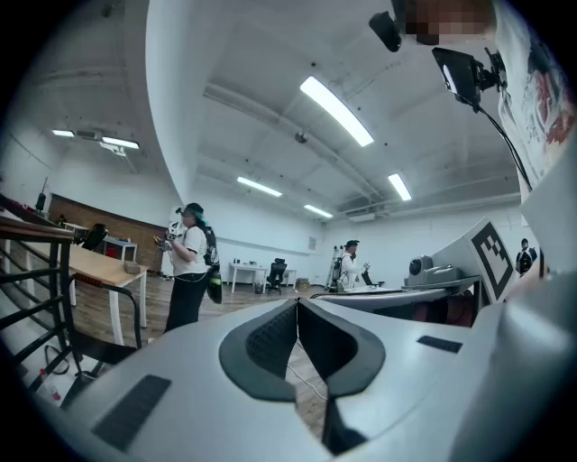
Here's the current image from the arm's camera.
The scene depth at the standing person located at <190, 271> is 1.0 m.
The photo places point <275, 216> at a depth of 5.3 m.
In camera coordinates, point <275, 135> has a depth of 2.6 m.
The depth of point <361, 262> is 4.7 m.
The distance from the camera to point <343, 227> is 5.7 m.
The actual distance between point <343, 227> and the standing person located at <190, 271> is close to 5.6 m.
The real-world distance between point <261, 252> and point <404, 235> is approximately 5.0 m.
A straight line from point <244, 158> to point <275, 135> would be 1.2 m long.
